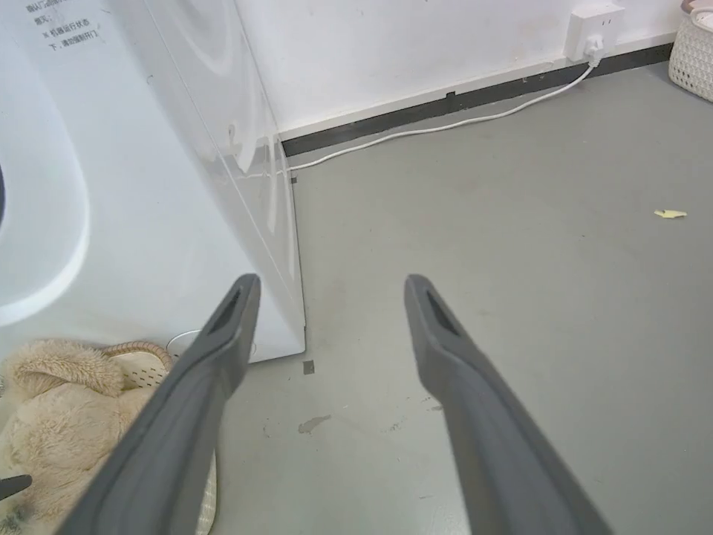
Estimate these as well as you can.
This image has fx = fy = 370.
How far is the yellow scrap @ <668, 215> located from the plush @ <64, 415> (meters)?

roughly 0.862 meters

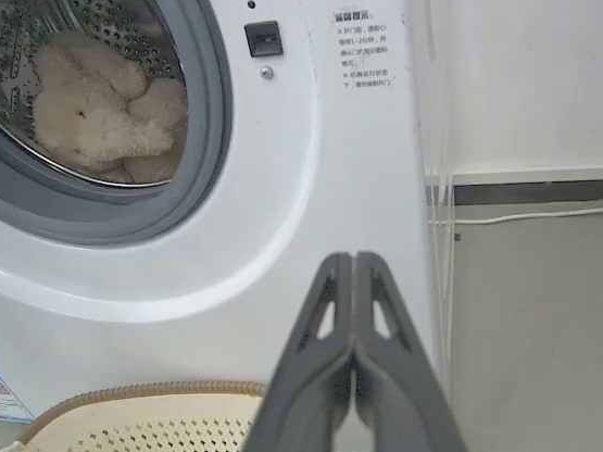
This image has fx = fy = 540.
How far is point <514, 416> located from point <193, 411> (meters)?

roughly 0.369 meters

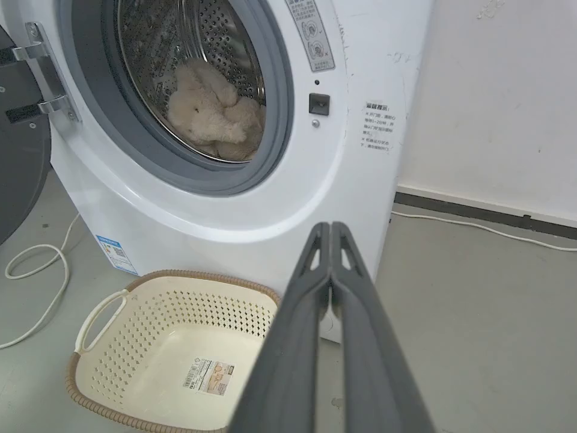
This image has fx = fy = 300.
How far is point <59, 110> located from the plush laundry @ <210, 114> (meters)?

roughly 0.224 meters

